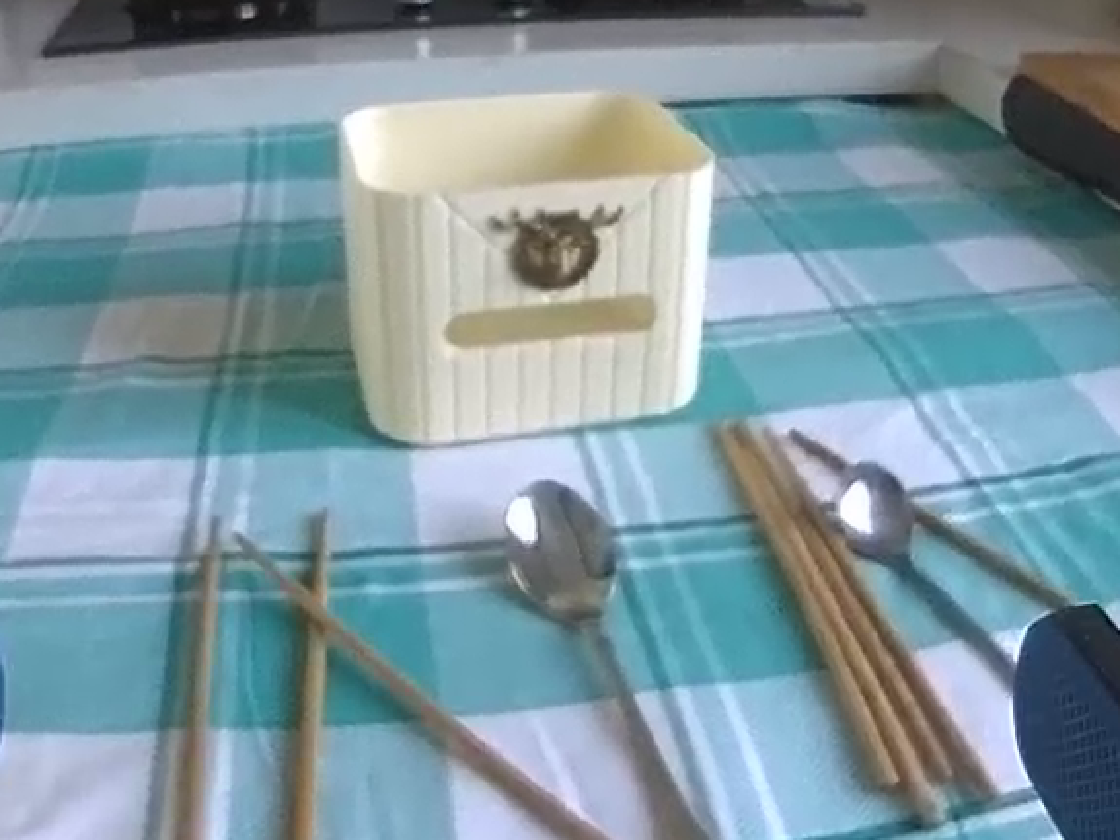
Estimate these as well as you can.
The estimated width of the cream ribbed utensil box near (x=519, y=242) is 6.2 in.
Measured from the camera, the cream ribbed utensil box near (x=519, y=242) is 19.9 in away.
